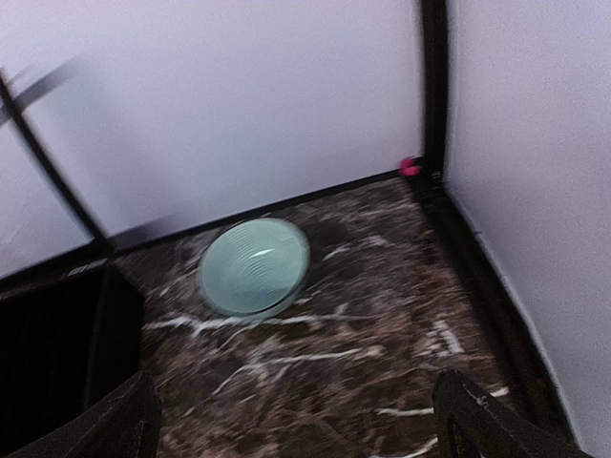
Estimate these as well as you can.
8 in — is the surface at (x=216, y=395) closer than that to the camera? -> no
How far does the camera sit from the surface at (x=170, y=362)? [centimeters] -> The depth is 32.5 cm.
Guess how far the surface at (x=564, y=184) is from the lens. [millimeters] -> I'd estimate 192 mm.
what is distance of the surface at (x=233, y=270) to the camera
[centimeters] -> It's roughly 36.5 cm from the lens.
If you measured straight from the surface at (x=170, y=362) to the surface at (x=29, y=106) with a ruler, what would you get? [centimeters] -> 33.2 cm
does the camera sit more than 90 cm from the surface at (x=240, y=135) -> no
